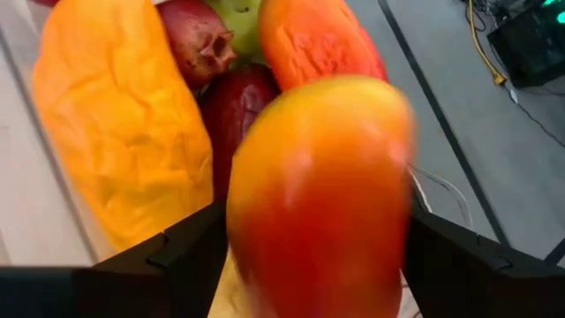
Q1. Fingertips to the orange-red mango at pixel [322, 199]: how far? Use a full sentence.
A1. The orange-red mango at pixel [322, 199] sits 32 millimetres from the gripper's fingertips.

